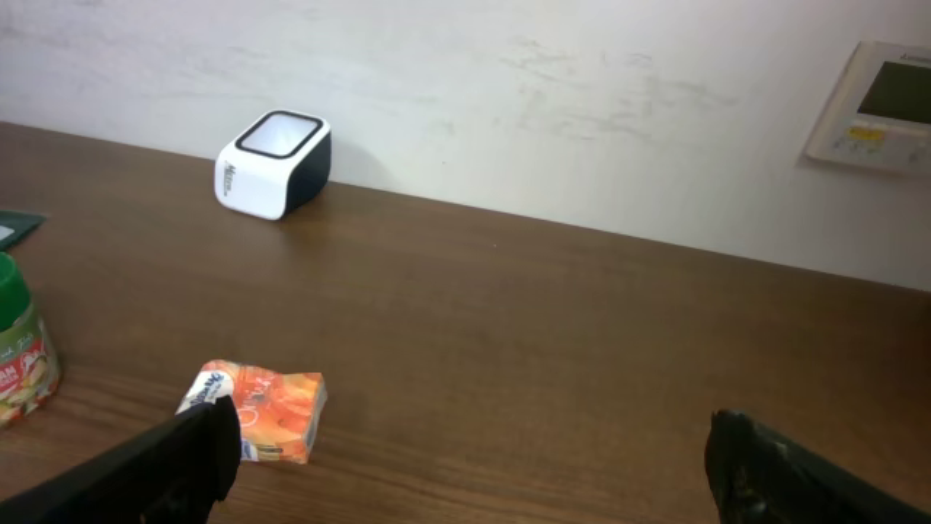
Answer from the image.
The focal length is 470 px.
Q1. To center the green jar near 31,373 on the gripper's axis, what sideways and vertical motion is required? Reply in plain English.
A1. To line the gripper up with the green jar near 31,373 in its own frame, it should move 25 cm to the left and 10 cm down.

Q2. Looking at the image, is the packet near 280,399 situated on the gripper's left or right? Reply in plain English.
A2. The side of the gripper that the packet near 280,399 is on is the left.

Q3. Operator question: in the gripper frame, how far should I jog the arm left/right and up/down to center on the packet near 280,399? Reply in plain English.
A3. The alignment correction needed for the packet near 280,399 in the gripper frame is 11 cm to the left and 12 cm down.

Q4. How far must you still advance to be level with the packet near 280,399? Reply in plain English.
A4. The axial distance from the jaws to the packet near 280,399 is 14 cm.

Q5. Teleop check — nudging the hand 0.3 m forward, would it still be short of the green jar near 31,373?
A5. no

